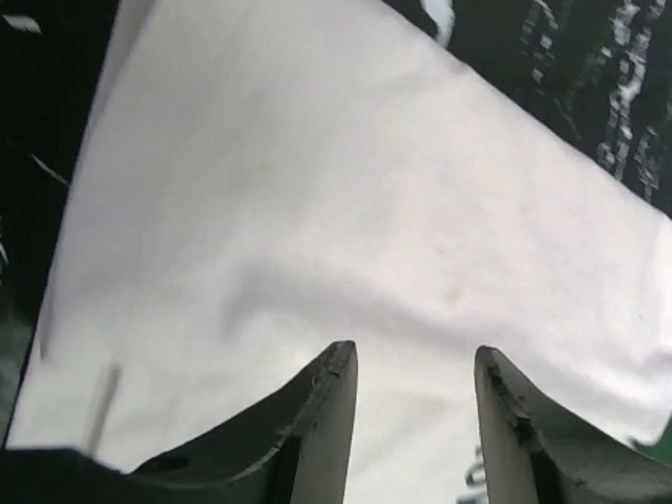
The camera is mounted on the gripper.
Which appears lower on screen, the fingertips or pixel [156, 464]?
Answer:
Pixel [156, 464] is lower in the frame.
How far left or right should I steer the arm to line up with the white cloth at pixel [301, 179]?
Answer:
Roughly 3.7 cm left.
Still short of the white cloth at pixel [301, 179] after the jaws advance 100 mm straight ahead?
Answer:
no
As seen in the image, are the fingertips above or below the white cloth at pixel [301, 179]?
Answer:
The fingertips appear below the white cloth at pixel [301, 179] in the image.
